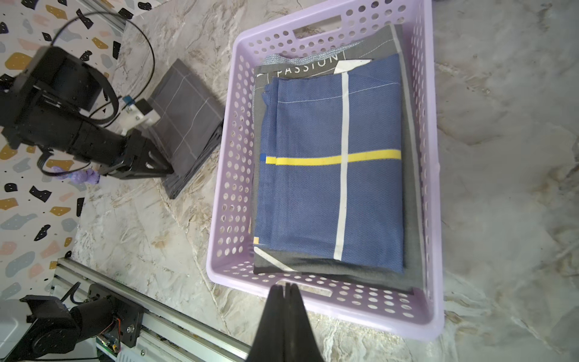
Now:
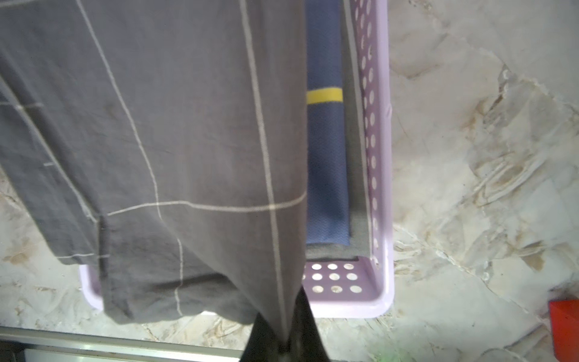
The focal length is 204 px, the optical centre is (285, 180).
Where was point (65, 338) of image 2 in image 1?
[169, 311]
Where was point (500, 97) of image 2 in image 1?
[577, 166]
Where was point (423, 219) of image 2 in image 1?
[492, 276]
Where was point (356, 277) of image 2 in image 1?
[410, 308]
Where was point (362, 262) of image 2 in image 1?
[417, 297]
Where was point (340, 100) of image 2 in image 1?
[398, 158]
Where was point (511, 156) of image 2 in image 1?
out of view
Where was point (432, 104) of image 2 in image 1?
[495, 167]
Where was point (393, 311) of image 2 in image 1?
out of view
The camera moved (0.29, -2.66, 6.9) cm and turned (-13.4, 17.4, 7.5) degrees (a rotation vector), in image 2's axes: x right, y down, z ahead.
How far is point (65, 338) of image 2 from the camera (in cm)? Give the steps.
In image 1: (169, 311)
Lens distortion: small, but non-square pixels can throw off triangulation
Estimated depth ≈ 28.7 cm
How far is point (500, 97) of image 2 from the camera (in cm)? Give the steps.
In image 1: (577, 166)
Lens distortion: small
Without the rotation = (577, 166) rotated by (13.4, -17.4, -7.5) degrees = (446, 101)
Shift in x = 446 - 500 = -54 px
Pixels from centre = 446 - 285 = 161 px
Depth = (focal length * move right - pixels from centre * move ahead) / shift = (204 * 0.29 - 161 * 6.9) / (-54) = (59.16 - 1110.9) / (-54) = -1051.74 / (-54) = 19.5 cm
